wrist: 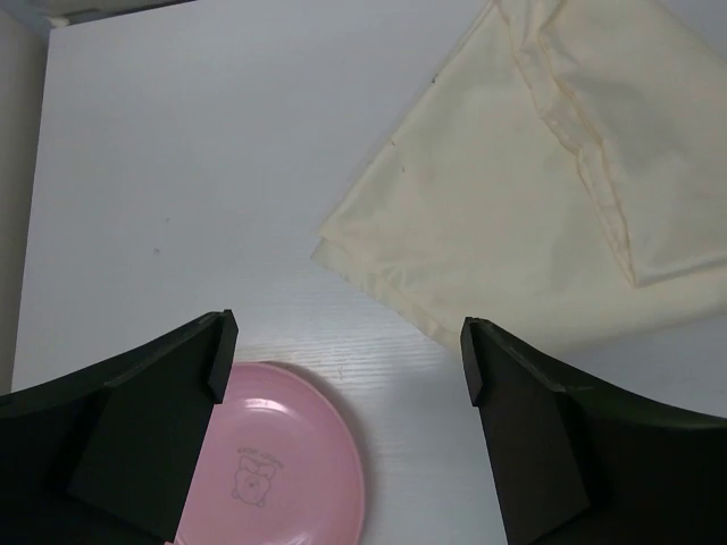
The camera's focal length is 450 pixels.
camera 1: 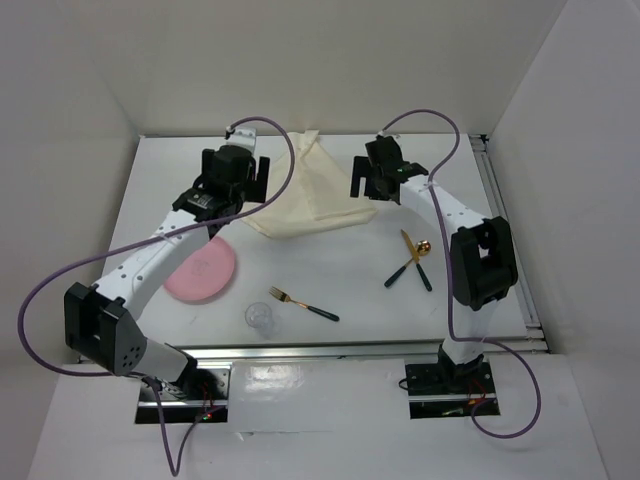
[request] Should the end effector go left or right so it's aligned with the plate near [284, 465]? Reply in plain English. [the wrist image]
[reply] The plate near [284, 465]? left.
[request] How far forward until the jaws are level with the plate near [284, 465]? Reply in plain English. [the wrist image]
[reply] 3.1 cm or so.
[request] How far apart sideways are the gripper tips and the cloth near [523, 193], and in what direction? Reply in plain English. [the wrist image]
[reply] Should be 13.8 cm right.
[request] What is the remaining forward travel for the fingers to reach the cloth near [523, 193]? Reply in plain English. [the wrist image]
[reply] 21.1 cm along the approach axis.
